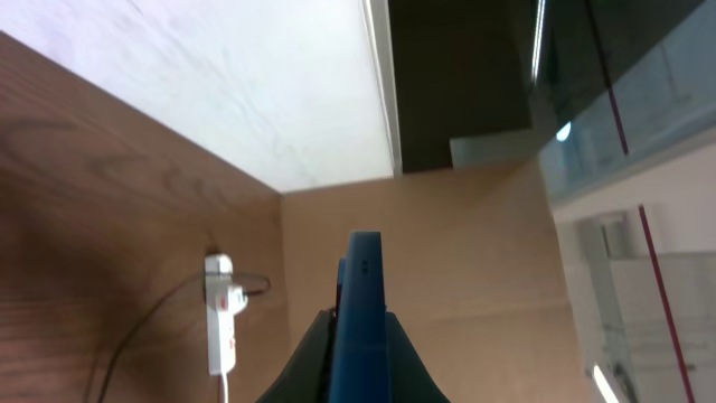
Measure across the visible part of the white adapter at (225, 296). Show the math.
True span: about 20.9 cm
Endpoints: (224, 254), (229, 370)
Apparent span = sqrt((229 - 224)^2 + (370 - 254)^2) = 116 px
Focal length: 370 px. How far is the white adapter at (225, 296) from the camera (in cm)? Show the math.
Depth = focal length * true span / apparent span = 370 * 20.9 / 116 = 66.7 cm
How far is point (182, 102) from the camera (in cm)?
52.1
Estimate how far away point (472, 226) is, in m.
1.000
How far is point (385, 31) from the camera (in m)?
0.458
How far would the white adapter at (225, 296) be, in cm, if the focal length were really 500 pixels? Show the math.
Depth = focal length * true span / apparent span = 500 * 20.9 / 116 = 90.1 cm
